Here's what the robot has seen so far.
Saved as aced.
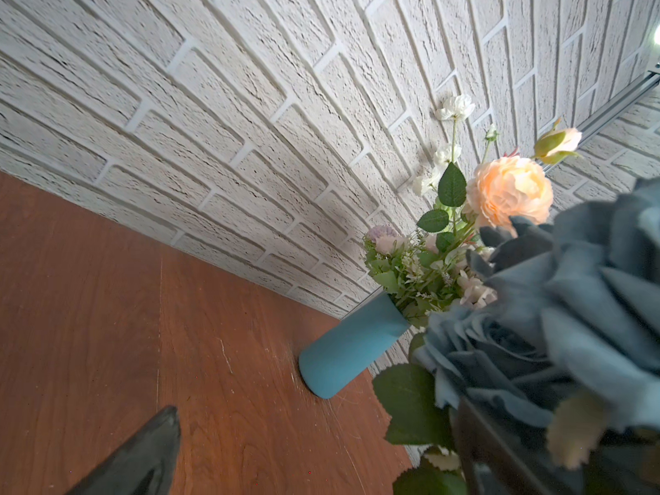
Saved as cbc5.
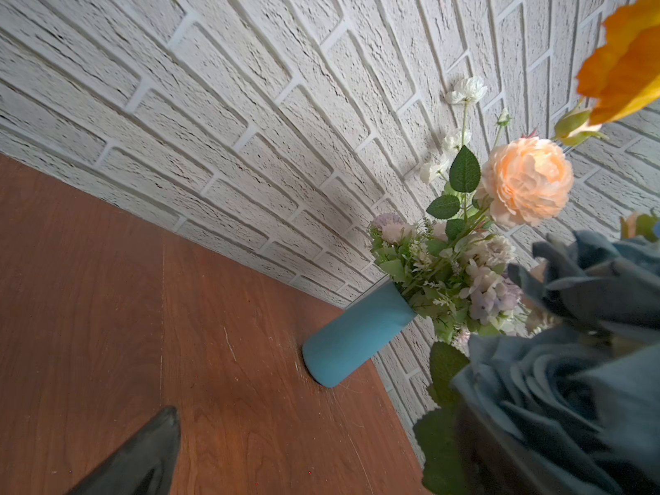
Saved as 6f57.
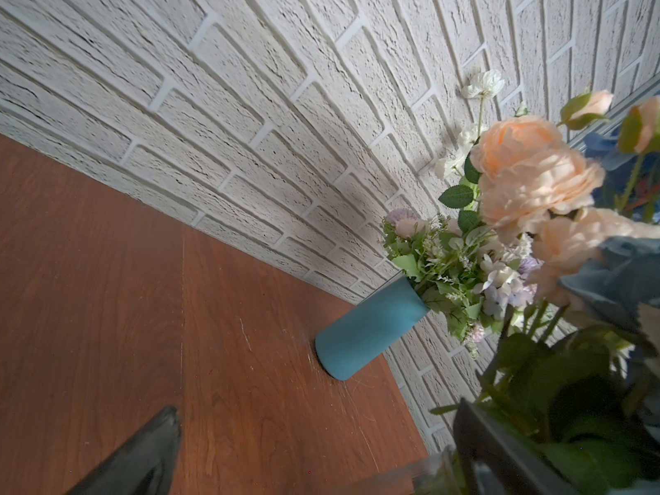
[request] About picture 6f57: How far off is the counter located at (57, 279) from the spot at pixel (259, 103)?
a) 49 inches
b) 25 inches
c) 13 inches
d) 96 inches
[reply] c
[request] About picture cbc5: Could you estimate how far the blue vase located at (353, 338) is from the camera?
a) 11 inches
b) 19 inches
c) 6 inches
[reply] b
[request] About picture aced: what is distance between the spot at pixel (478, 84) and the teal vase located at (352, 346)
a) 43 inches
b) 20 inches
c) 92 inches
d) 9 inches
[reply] b
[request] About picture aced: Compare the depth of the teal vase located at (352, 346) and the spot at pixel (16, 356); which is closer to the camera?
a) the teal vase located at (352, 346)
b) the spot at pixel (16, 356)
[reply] b
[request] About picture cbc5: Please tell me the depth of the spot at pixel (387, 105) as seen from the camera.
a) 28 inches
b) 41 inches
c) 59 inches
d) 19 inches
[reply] d
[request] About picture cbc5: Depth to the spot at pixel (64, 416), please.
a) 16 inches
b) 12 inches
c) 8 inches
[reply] c
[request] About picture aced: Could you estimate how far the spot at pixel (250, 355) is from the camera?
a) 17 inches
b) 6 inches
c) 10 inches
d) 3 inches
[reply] a
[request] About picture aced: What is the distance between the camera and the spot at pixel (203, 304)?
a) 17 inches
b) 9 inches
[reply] a
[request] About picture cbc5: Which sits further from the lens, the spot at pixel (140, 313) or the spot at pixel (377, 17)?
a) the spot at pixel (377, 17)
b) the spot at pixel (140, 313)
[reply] a
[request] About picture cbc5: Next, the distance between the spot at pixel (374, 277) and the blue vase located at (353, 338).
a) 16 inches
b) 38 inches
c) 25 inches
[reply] a
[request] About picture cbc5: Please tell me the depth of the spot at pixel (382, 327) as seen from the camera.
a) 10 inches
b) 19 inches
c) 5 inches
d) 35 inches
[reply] b
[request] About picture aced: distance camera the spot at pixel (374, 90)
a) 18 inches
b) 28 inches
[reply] a
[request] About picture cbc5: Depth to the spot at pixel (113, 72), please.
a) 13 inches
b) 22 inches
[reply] a
